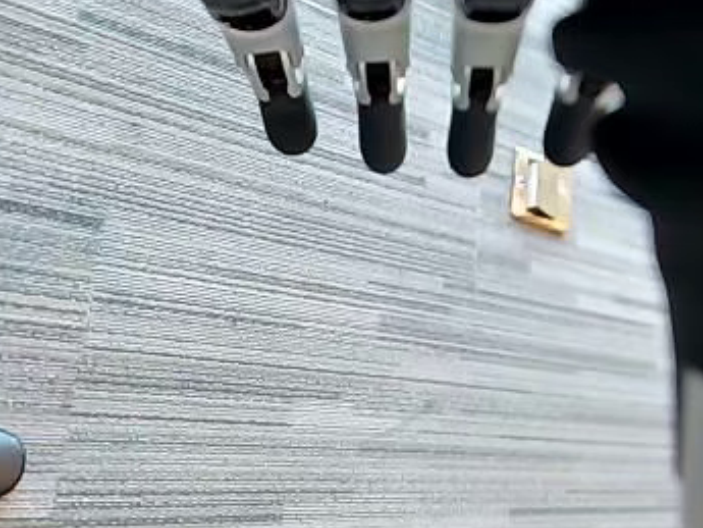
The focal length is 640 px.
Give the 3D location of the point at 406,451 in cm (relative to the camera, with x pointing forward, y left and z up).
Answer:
(73.9, -6.4, -21.7)

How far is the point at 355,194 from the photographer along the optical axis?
0.759 m

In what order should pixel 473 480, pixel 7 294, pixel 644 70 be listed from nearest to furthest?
pixel 644 70
pixel 7 294
pixel 473 480

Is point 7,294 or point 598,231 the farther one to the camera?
point 598,231

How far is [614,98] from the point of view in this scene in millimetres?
142

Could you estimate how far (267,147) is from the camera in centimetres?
72.5

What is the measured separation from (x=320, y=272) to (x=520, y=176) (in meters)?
0.324

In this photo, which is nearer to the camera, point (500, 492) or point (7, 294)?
point (7, 294)

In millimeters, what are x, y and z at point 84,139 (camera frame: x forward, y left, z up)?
(655, 238, 114)

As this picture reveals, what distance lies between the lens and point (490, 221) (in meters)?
0.832

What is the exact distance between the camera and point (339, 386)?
719 mm

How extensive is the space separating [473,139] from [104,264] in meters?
0.525

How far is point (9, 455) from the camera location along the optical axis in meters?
0.556

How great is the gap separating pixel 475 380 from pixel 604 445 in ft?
0.784

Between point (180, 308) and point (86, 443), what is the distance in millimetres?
138

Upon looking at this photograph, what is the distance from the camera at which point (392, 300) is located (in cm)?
75.9

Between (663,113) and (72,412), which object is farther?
(72,412)

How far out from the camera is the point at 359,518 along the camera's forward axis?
70.6 cm

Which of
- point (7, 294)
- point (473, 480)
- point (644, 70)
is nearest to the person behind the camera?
point (644, 70)

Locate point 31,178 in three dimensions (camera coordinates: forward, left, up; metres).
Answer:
(0.633, 0.272, 0.075)

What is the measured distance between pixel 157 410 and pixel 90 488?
0.080 m

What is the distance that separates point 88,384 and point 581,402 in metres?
0.597

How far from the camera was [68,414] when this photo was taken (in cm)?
61.5
